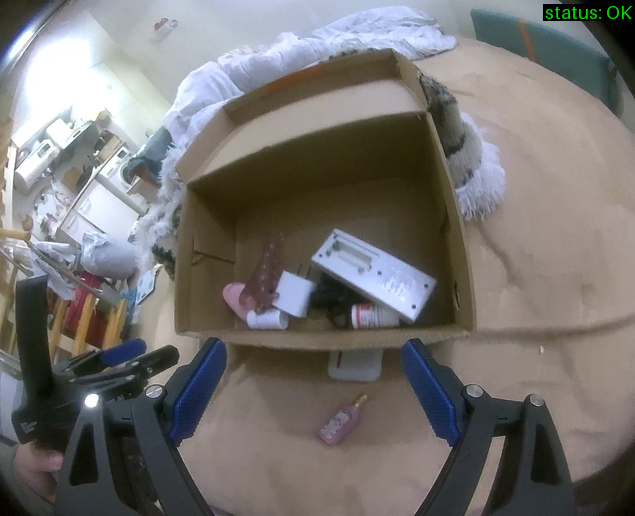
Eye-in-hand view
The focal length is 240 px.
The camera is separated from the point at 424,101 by 15.8 cm.
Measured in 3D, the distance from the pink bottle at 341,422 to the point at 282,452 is 7.6 cm.
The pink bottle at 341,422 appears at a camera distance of 20.3 cm.
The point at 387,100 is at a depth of 19.0 cm.
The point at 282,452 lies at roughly 20.7 cm from the camera.
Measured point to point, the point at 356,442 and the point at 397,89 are 37.1 cm apart.
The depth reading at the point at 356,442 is 18.9 cm.
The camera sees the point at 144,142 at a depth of 212.3 cm.
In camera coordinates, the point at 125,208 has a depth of 208.2 cm.
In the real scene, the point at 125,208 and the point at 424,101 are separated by 302.8 cm, point to point.
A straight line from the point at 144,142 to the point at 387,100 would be 326.0 cm long.
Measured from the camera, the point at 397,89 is 20.5 cm away.
